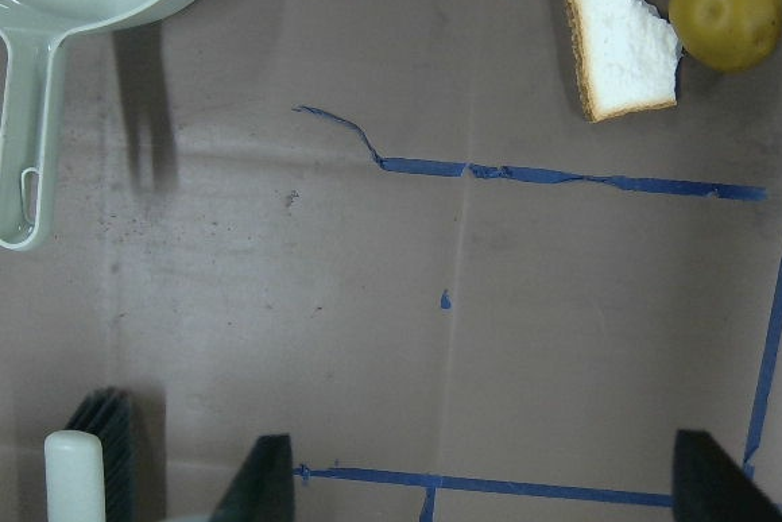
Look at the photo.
- how far do the fingers have to go forward to get to the brush handle at pixel (73,453)
[cm] A rough figure will do. Answer in a sentence.
- The remaining forward travel before the fingers are even with the brush handle at pixel (73,453) is 25 centimetres.
- Determine the left-right offset of the brush handle at pixel (73,453) from the fingertips. [cm] A rough figure will do. Answer in a sentence.
- The sideways correction needed to align the end effector with the brush handle at pixel (73,453) is 26 centimetres to the left.
- Vertically, in the tool's frame, how far is it from the tool tip's line to the brush handle at pixel (73,453)? [cm] A rough figure will do. Answer in a sentence.
- On the wrist cam picture, the brush handle at pixel (73,453) is away from where the fingers aim, vertically, by 13 centimetres down.
